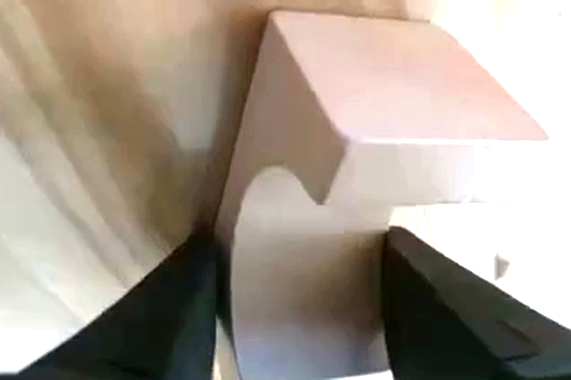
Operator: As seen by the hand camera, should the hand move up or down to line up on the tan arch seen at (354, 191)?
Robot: up
